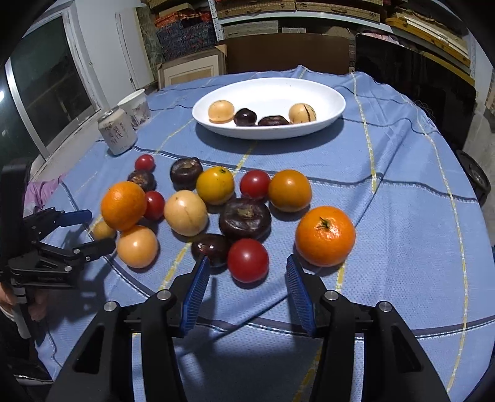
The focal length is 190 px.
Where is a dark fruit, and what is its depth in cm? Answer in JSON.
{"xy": [244, 117], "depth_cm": 24.3}
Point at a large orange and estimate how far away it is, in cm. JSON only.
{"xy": [325, 232], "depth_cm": 11.6}
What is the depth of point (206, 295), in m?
0.138
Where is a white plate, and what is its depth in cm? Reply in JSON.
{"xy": [269, 96], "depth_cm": 34.2}
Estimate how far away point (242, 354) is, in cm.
10.6
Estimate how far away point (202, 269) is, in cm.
10.2
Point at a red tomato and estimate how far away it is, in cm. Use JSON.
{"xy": [248, 256], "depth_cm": 12.6}
